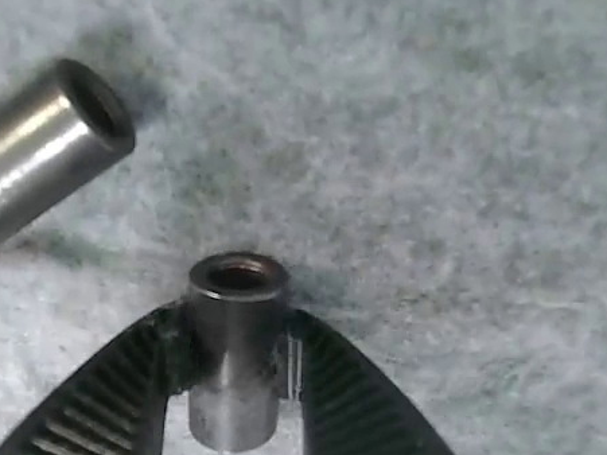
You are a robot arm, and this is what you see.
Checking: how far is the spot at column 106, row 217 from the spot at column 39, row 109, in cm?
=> about 3 cm
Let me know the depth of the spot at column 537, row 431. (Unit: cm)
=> about 13 cm
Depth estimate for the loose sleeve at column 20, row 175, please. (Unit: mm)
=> about 93 mm
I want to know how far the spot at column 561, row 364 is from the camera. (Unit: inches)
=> about 5 in
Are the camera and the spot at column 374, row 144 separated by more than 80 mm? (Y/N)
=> Y
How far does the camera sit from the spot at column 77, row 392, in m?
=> about 0.09 m
